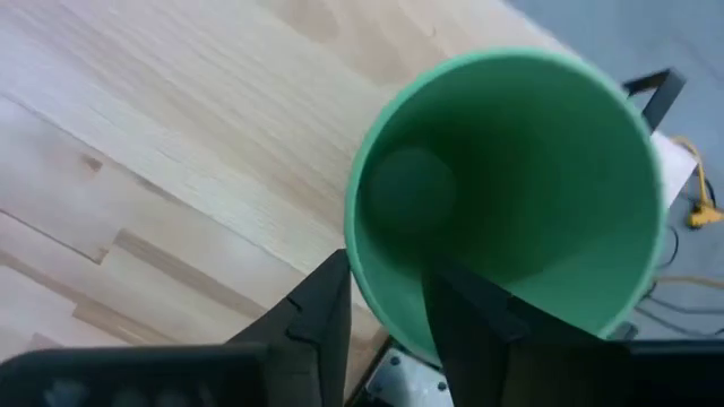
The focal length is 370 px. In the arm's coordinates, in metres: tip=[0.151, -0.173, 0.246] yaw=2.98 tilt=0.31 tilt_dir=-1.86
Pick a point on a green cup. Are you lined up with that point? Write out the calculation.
Green cup: at (506, 180)
Spot straight below the gripper: (373, 227)
Gap right in the image ≈ 0.055 m
Gap up in the image ≈ 0.026 m
Image right, in the arm's axes = (cos(yaw), sin(yaw)) = (cos(2.98), sin(2.98)) = (-0.987, 0.161)
Image up, in the arm's axes = (-sin(yaw), cos(yaw)) = (-0.161, -0.987)
Move = gap right × image right + gap up × image up = 0.055 × (-0.987, 0.161) + 0.026 × (-0.161, -0.987) = (-0.058, -0.017) m
New position = tip + move = (0.151, -0.173) + (-0.058, -0.017) = (0.093, -0.190) m
Length of the move = √((-0.058)² + (-0.017)²) = 0.060 m
Lined up (within 0.02 m)? 0.060 ≥ 0.02, so no
